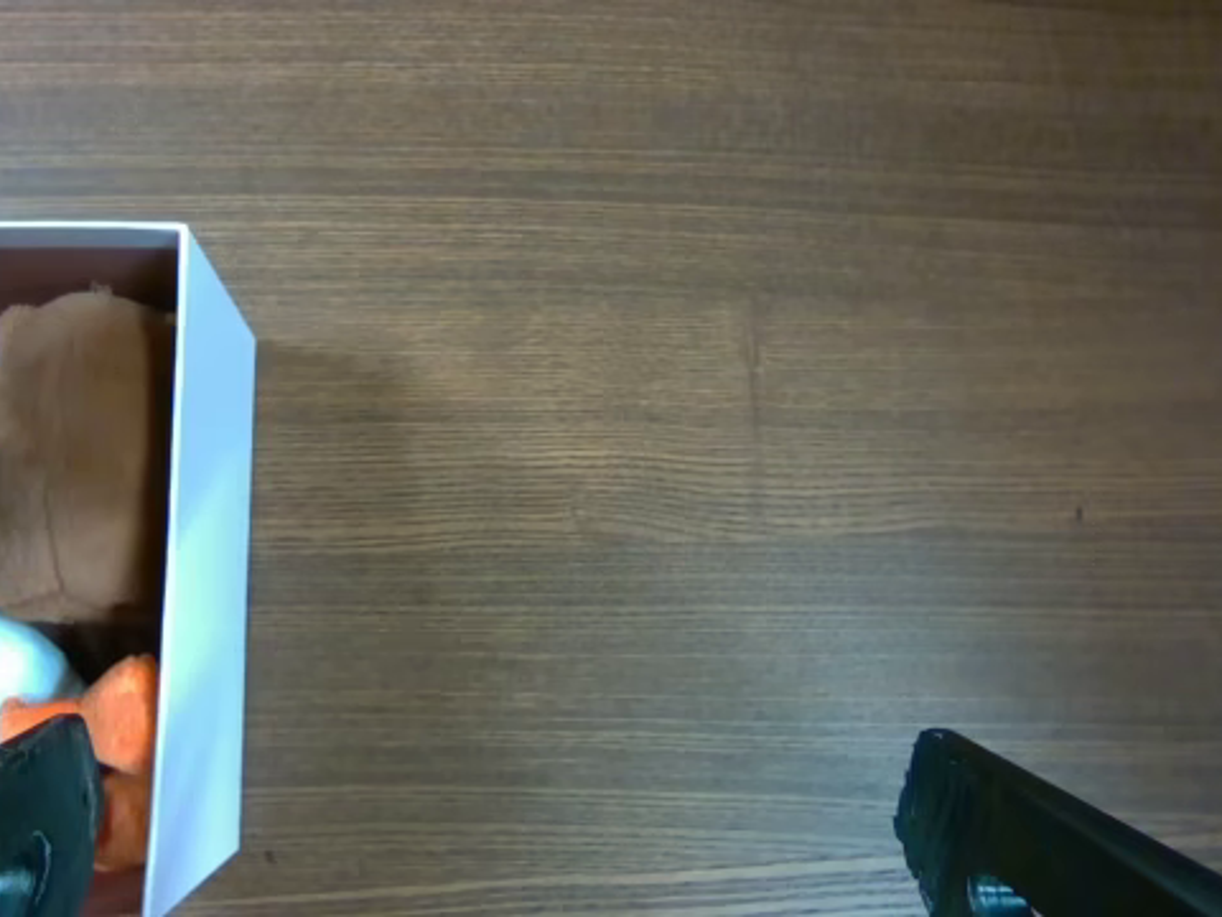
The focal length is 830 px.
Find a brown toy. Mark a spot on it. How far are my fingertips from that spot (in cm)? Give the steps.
Where the fingertips would meet: at (512, 759), depth ≈ 9.5 cm
Brown toy: at (72, 403), depth ≈ 23.8 cm
Ahead = object depth - fingertip depth = 23.8 - 9.5 = 14.3 cm
Right of the fingertips ≈ -12.7 cm
Down from the fingertips ≈ -5.0 cm
Total distance = √(ahead² + right² + down²) = √(14.3² + (-12.7)² + (-5.0)²) = 19.8 cm
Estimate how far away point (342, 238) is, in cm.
34.4
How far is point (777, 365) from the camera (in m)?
0.344
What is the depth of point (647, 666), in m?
0.310
